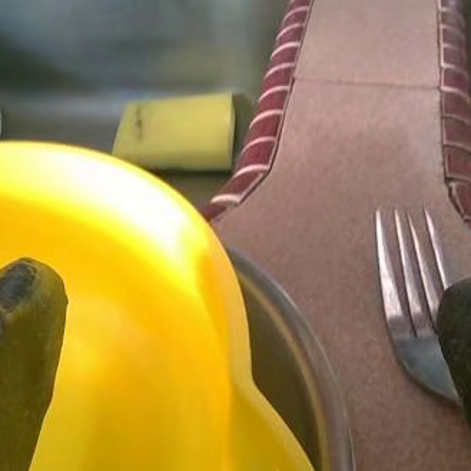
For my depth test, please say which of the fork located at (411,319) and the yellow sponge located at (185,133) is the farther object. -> The yellow sponge
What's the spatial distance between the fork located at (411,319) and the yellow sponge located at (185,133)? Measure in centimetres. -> 32.7cm
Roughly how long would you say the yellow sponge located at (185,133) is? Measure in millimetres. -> 95mm
